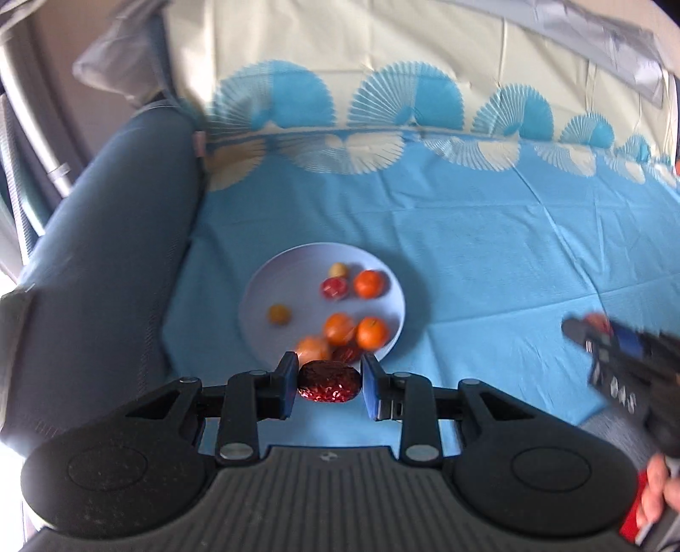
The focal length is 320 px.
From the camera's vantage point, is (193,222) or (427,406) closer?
(427,406)

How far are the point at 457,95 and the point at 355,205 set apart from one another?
0.377 metres

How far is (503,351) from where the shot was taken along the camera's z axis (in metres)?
0.350

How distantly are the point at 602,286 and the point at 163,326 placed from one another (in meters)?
0.682

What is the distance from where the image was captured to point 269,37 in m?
0.465

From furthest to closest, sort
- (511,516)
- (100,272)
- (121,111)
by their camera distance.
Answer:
(121,111)
(100,272)
(511,516)

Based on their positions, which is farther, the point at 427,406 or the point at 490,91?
the point at 490,91

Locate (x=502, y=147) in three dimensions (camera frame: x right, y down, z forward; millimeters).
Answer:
(404, -320, 619)

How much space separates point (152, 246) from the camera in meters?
0.380

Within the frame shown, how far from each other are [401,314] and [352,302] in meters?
0.065

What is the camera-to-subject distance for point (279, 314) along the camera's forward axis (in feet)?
1.235

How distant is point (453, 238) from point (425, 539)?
47.9 cm

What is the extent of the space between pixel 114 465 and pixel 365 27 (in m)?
0.697

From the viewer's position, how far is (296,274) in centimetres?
42.3

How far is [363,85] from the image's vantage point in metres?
0.553

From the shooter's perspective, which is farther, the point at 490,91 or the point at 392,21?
the point at 490,91

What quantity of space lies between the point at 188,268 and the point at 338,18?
54.2 centimetres

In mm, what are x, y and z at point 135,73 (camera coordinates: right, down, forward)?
(-421, -453, 469)

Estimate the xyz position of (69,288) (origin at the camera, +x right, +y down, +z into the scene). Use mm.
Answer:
(-273, 5, 246)

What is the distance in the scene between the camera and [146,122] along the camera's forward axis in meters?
0.475

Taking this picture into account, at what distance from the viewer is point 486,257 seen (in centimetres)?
44.3

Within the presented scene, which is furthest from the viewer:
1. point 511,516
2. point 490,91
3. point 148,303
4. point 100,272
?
point 490,91

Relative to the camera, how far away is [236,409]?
78 mm
